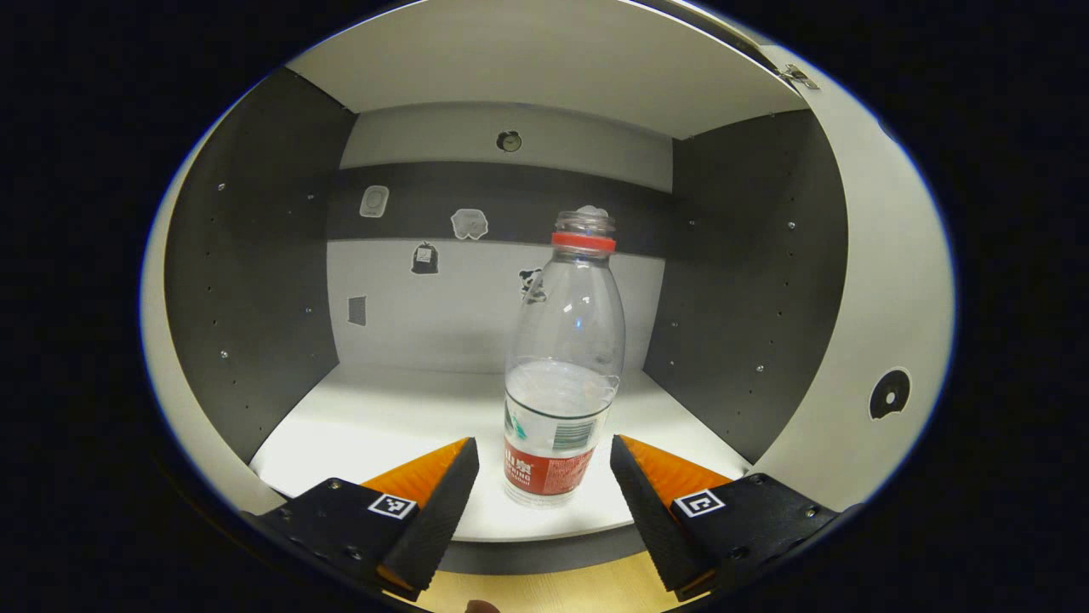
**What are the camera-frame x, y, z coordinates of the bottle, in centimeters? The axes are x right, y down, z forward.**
(0.9, 2.8, 11.9)

